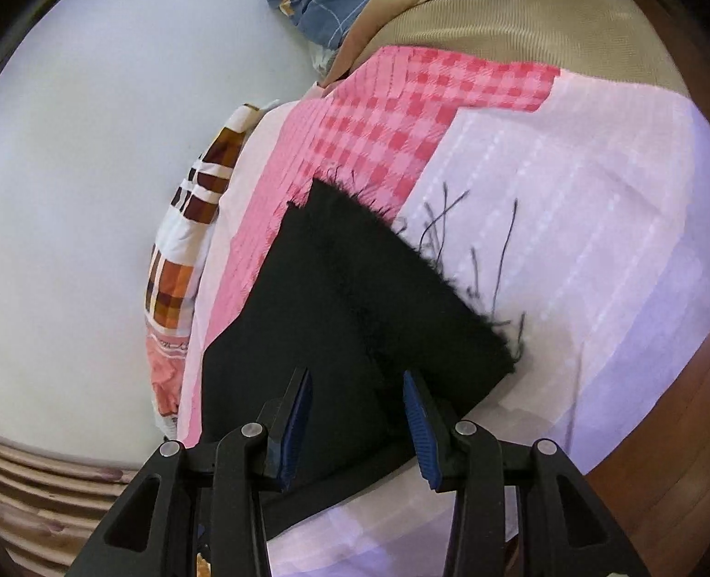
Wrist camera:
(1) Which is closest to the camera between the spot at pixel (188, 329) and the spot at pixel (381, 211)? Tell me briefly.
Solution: It looks like the spot at pixel (381, 211) is nearer.
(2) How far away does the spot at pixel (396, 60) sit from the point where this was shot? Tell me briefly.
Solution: The spot at pixel (396, 60) sits about 22.9 cm away.
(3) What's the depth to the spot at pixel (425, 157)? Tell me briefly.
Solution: I'd estimate 12.5 cm.
